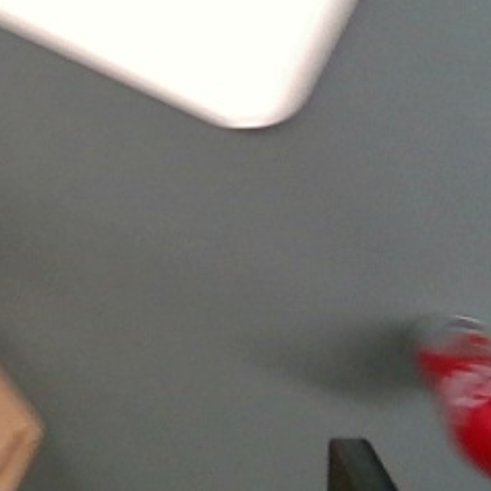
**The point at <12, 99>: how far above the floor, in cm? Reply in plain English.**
It's 0.0cm up.

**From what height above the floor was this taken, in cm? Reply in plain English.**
It's 53.6cm up.

